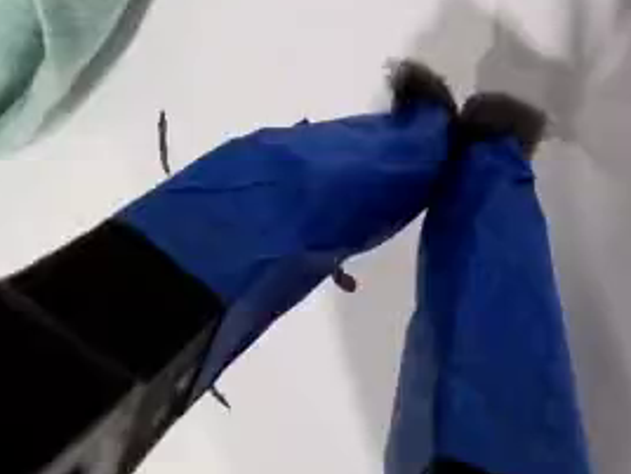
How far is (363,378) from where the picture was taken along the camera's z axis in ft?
0.689

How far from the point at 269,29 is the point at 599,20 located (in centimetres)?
6.1

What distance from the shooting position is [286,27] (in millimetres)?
192

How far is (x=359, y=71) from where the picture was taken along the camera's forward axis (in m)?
0.185

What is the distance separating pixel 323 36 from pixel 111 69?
54 millimetres

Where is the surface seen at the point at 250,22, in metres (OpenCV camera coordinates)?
(-0.011, -0.036, 0.196)

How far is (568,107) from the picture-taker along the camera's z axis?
163mm

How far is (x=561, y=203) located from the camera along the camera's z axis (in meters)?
0.169

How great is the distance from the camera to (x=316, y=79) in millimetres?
191

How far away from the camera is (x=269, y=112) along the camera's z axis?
199mm

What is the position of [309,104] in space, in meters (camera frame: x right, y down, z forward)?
(-0.001, -0.022, 0.193)

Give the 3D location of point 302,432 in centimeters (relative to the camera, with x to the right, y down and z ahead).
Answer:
(-0.2, 3.8, 22.4)

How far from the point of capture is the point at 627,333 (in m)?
0.169

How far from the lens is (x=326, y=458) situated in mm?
222
